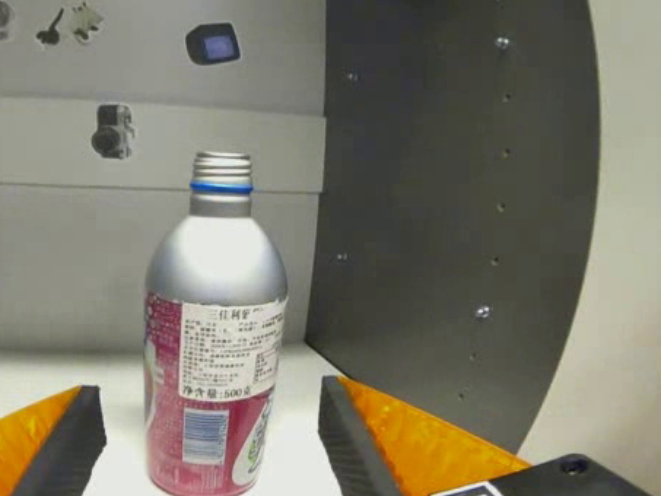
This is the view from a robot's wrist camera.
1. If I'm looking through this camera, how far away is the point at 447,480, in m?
Around 0.09 meters.
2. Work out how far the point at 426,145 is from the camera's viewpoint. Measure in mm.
That's 289 millimeters.
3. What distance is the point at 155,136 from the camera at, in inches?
13 inches, roughly.
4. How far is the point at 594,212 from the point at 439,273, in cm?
Looks like 12 centimeters.
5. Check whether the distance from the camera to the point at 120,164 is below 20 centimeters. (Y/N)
N
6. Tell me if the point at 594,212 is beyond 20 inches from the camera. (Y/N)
N
